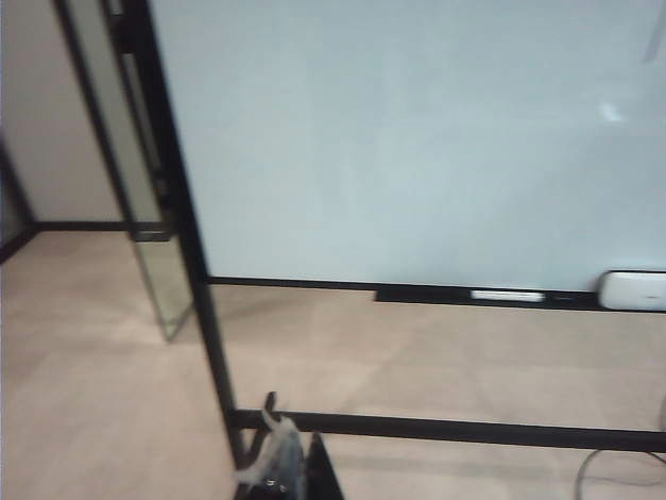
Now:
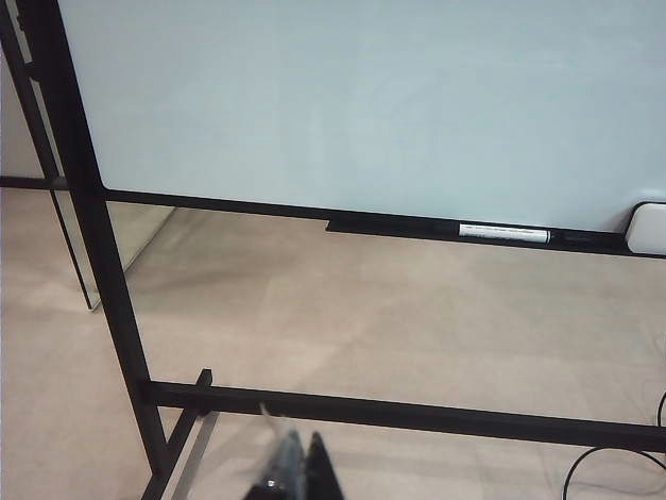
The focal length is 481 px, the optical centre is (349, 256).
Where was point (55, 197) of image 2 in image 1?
[139, 248]
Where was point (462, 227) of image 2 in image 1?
[475, 292]
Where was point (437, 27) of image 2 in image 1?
[446, 165]
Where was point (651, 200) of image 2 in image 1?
[617, 269]
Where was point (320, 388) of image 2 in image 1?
[366, 404]
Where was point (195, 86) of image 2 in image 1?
[277, 208]
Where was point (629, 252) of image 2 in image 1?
[604, 308]
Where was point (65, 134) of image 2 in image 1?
[184, 243]
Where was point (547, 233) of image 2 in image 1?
[540, 295]
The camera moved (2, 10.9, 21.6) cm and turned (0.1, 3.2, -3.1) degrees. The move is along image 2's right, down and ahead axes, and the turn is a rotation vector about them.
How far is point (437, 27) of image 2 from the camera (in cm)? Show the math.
In image 1: (446, 165)
Lens distortion: small
With the camera's turn undone = (446, 165) rotated by (-0.1, -3.2, 3.1) degrees = (423, 171)
Disparity in y = 171 - 27 = 144 px
Pixels from centre = 171 - 256 = -85 px
Depth = (focal length × move down - pixels from centre × move ahead) / disparity = (481 × 10.9 - (-85) × 21.6) / 144 = (5242.9 - (-1836)) / 144 = 7078.9 / 144 = 49.2 cm
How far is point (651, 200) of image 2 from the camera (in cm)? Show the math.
In image 1: (617, 269)
Lens distortion: small
With the camera's turn undone = (617, 269) rotated by (-0.1, -3.2, 3.1) degrees = (582, 283)
Disparity in y = 283 - 200 = 83 px
Pixels from centre = 283 - 256 = 27 px
Depth = (focal length × move down - pixels from centre × move ahead) / disparity = (481 × 10.9 - 27 × 21.6) / 83 = (5242.9 - 583.2) / 83 = 4659.7 / 83 = 56.1 cm
